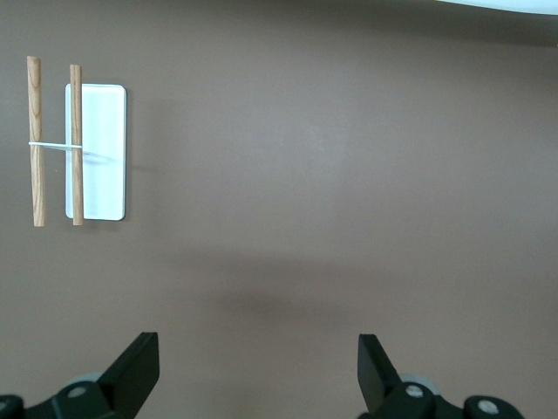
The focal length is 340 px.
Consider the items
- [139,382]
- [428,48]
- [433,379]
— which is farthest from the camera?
[433,379]

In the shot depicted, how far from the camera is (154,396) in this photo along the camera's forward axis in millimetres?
631

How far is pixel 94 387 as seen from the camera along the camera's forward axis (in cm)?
10.7

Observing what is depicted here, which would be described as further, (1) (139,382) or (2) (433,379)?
(2) (433,379)

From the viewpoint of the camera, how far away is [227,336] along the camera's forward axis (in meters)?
0.619

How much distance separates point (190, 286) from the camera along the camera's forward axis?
2.015 feet

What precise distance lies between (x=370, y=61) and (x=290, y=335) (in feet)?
1.649

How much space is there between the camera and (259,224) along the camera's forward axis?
0.602 meters

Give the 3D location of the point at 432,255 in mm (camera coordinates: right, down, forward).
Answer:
(268, 75, 597)

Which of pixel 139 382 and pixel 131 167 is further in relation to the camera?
pixel 131 167

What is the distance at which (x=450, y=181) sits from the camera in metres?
0.586

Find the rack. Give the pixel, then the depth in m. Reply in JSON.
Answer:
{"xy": [98, 147], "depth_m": 0.598}

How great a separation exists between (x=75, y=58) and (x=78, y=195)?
0.851ft

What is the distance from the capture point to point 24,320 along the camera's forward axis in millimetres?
629

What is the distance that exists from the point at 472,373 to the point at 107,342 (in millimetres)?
675

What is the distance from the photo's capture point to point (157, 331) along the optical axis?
622 millimetres

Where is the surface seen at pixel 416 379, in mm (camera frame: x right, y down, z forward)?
(246, 303, 612)

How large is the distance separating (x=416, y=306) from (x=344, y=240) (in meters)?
0.177
